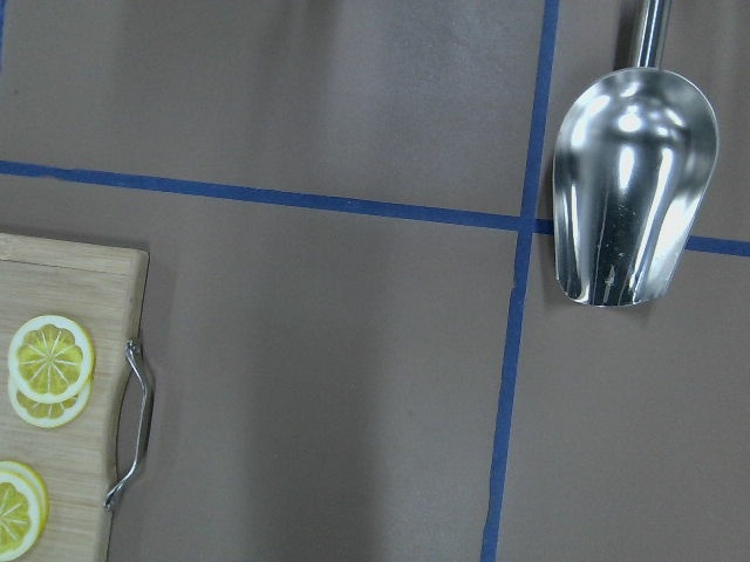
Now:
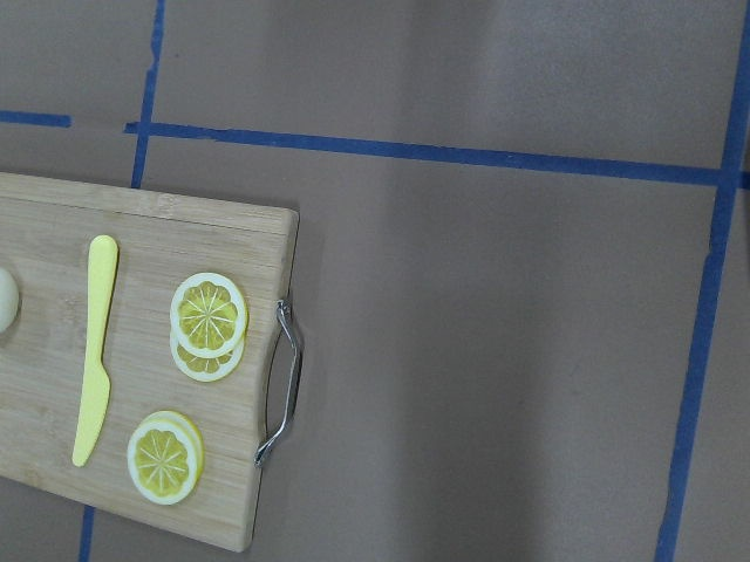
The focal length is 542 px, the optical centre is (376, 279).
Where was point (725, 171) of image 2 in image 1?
[524, 218]
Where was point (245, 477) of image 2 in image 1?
[94, 523]
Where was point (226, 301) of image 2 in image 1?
[70, 344]
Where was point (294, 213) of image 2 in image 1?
[144, 254]
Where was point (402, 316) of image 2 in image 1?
[253, 351]
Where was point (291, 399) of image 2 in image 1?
[142, 439]
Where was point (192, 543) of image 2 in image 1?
out of view
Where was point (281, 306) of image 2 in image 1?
[130, 346]
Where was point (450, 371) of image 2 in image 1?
[299, 401]
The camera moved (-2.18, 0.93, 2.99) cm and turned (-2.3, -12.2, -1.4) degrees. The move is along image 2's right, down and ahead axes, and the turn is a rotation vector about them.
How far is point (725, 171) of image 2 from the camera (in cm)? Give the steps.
In image 1: (524, 218)
Lens distortion: small
With the camera's turn undone = (524, 218) rotated by (2.3, 12.2, 1.4) degrees = (661, 195)
Disparity in x = 661 - 725 = -64 px
Pixels from centre = 661 - 376 = 285 px
Depth = (focal length * move right - pixels from centre * move ahead) / disparity = (542 * (-2.18) - 285 * 2.99) / (-64) = (-1181.56 - 852.15) / (-64) = -2033.71 / (-64) = 31.8 cm
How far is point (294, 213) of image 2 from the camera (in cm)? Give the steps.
In image 1: (144, 254)
Lens distortion: small
With the camera's turn undone = (144, 254) rotated by (2.3, 12.2, 1.4) degrees = (271, 230)
Disparity in x = 271 - 294 = -23 px
Pixels from centre = 271 - 376 = -105 px
Depth = (focal length * move right - pixels from centre * move ahead) / disparity = (542 * (-2.18) - (-105) * 2.99) / (-23) = (-1181.56 - (-313.95)) / (-23) = -867.61 / (-23) = 37.7 cm
